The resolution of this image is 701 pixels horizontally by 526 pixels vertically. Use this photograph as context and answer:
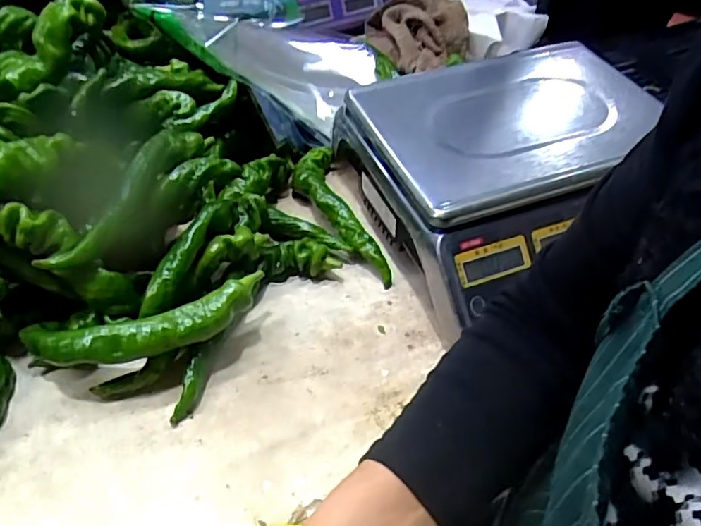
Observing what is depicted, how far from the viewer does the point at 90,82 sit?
1.778 feet

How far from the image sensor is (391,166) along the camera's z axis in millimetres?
564

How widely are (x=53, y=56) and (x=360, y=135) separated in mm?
305

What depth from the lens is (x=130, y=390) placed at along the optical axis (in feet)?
1.629

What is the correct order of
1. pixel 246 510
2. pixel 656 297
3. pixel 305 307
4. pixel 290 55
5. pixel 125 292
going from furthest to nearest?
1. pixel 290 55
2. pixel 305 307
3. pixel 125 292
4. pixel 246 510
5. pixel 656 297

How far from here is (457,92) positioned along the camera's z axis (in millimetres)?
640

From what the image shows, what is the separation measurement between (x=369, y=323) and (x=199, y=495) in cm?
22.6

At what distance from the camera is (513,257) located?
530 millimetres

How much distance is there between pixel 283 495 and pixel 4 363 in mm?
275

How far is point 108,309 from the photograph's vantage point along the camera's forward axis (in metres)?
0.495

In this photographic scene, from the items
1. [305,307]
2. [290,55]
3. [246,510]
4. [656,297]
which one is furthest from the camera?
[290,55]

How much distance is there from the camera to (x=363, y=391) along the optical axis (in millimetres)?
514

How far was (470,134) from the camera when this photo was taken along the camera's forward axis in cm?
59.3

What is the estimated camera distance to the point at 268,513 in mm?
437

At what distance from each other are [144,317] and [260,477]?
170 mm

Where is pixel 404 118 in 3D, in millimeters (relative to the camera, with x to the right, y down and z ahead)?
(57, -152, 601)

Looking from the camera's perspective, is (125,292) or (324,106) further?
(324,106)

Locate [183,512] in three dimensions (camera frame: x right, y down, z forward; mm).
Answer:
(-133, 198, 437)

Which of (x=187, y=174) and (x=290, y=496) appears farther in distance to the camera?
(x=187, y=174)

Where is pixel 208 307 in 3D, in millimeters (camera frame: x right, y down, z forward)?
(-126, 40, 495)

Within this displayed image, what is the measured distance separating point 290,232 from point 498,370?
13.53 inches

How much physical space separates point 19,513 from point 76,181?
27.7cm

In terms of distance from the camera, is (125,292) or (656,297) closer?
(656,297)
